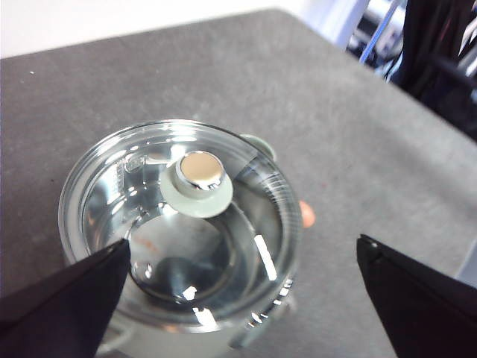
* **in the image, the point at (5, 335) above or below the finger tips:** below
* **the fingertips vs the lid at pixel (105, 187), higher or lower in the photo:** lower
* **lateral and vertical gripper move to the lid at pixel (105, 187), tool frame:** 15 centimetres to the left, then 6 centimetres down
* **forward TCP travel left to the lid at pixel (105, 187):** 22 centimetres
